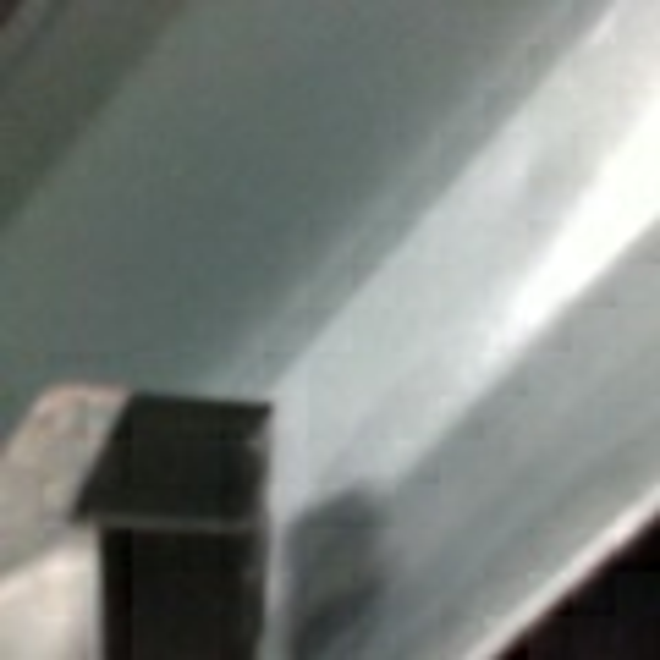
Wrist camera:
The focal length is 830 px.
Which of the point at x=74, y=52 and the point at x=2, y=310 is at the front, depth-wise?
Pretty sure it's the point at x=2, y=310.
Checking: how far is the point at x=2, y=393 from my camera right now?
Close to 134 millimetres.
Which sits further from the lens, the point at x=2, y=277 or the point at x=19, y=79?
The point at x=19, y=79.
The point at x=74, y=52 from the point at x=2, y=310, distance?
They're about 56 millimetres apart.
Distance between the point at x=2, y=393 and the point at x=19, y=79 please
That's roughly 72 millimetres.
